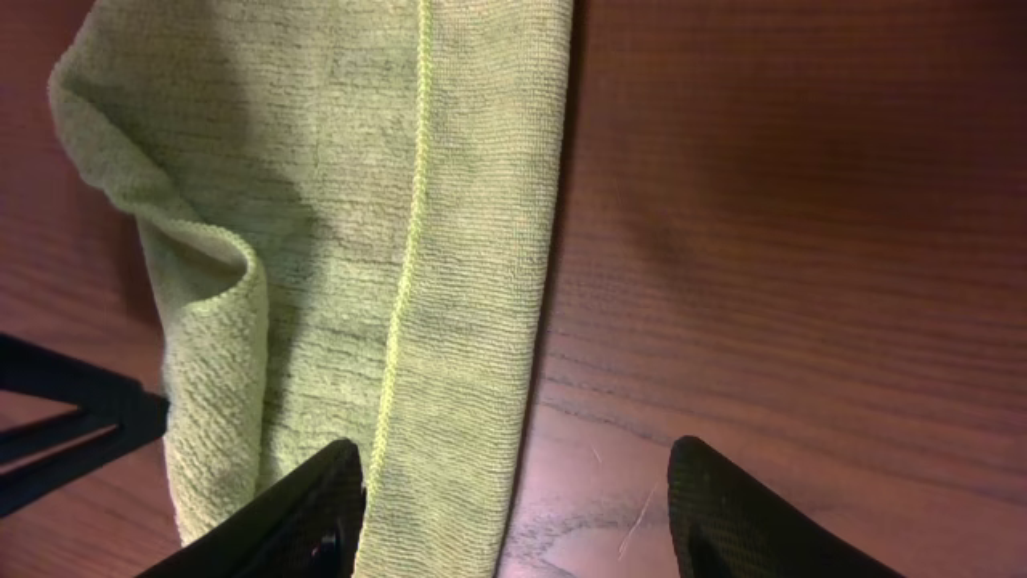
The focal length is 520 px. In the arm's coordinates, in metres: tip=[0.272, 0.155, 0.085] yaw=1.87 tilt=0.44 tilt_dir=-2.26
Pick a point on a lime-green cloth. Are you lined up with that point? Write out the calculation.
Lime-green cloth: pixel (318, 135)
Where the gripper would land: (576, 368)
Offset right in the picture ≈ -0.103 m
Offset up in the picture ≈ 0.087 m
Picture right, in the arm's axes = (cos(yaw), sin(yaw)) = (cos(1.87), sin(1.87)) = (-0.295, 0.956)
Picture up, in the arm's axes = (-sin(yaw), cos(yaw)) = (-0.956, -0.295)
Move = offset right × picture right + offset up × picture up = -0.103 × (-0.295, 0.956) + 0.087 × (-0.956, -0.295) = (-0.053, -0.124) m
Goal = tip + move = (0.272, 0.155) + (-0.053, -0.124) = (0.219, 0.031) m
Length of the move = √((-0.053)² + (-0.124)²) = 0.135 m
Lined up (within 0.02 m)? 0.135 ≥ 0.02, so no
